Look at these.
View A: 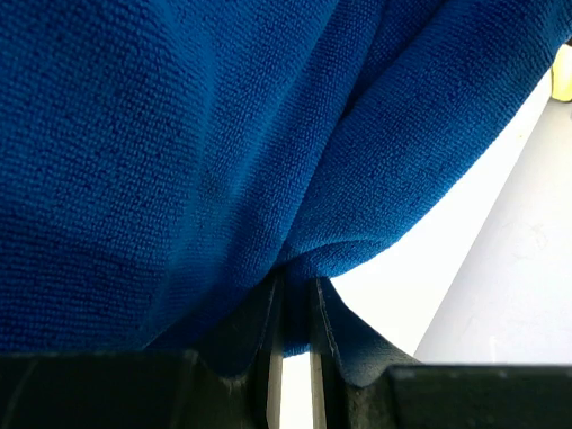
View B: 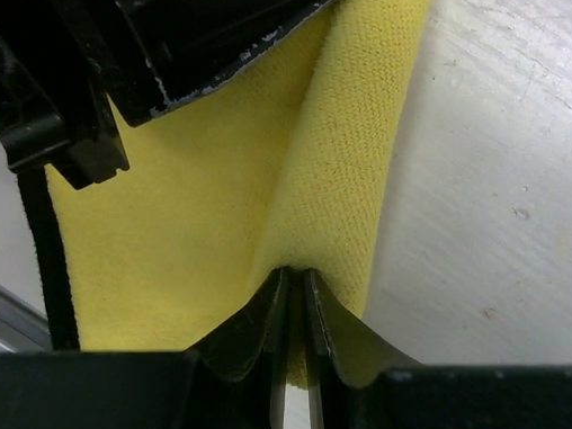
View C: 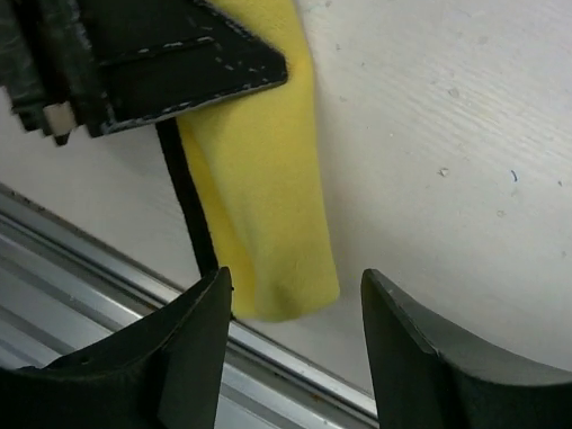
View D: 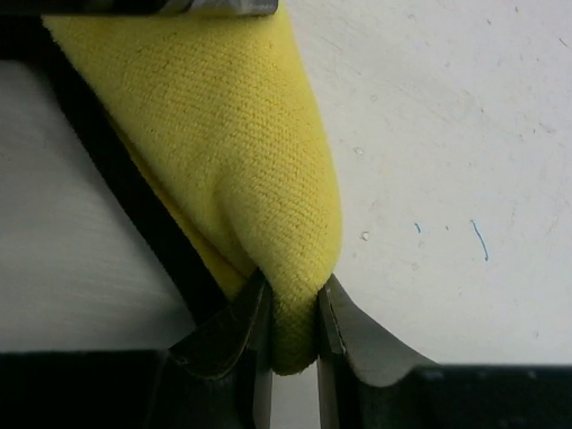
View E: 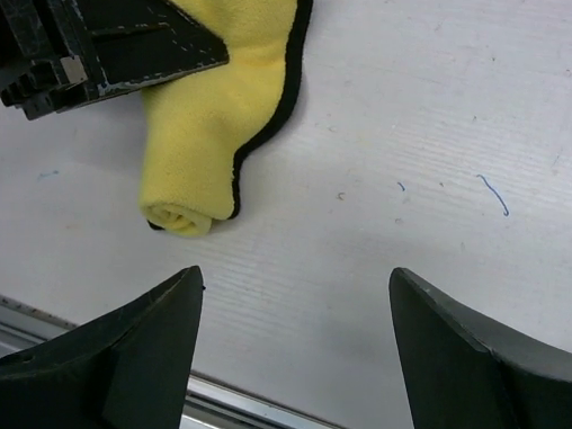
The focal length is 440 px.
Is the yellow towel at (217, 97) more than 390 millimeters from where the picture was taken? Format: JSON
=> {"estimate": false}
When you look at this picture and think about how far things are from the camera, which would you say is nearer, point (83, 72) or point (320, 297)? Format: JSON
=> {"estimate": "point (83, 72)"}
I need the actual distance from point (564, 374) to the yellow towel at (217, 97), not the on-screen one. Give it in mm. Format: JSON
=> {"estimate_mm": 190}
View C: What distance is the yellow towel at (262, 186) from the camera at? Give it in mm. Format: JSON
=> {"estimate_mm": 188}
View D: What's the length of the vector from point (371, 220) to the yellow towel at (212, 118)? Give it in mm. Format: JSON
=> {"estimate_mm": 94}
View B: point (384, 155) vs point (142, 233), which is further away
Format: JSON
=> {"estimate": "point (142, 233)"}
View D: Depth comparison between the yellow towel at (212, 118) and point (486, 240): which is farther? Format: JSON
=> {"estimate": "point (486, 240)"}
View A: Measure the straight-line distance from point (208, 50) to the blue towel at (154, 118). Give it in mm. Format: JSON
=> {"estimate_mm": 21}
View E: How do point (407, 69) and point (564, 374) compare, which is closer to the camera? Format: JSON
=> {"estimate": "point (564, 374)"}
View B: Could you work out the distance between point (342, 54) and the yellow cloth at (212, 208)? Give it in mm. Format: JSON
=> {"estimate_mm": 67}
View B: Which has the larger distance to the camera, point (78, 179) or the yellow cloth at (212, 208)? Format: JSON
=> {"estimate": "yellow cloth at (212, 208)"}
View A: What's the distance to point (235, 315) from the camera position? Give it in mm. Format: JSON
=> {"estimate_mm": 101}
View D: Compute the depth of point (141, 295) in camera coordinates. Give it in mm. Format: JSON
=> {"estimate_mm": 143}
